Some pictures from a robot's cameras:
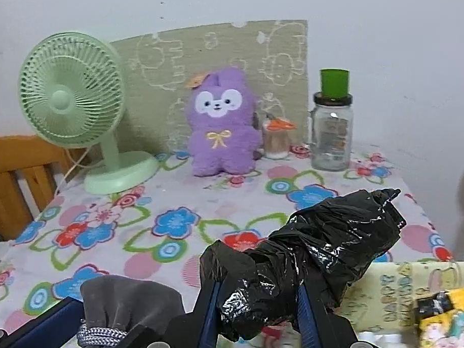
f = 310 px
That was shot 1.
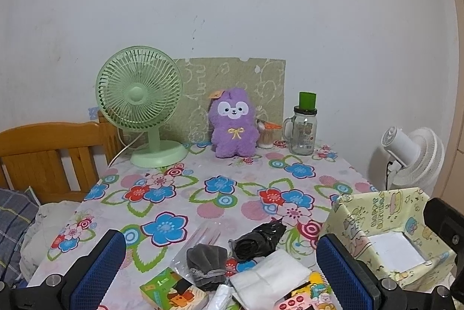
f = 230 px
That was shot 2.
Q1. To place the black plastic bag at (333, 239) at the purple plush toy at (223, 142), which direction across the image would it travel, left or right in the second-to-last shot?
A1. left

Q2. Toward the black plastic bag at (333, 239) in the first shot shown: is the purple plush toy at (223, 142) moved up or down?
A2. down

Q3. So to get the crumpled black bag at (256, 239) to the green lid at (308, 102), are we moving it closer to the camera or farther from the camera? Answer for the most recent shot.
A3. farther

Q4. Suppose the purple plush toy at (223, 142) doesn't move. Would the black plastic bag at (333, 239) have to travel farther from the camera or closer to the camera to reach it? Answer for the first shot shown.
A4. farther

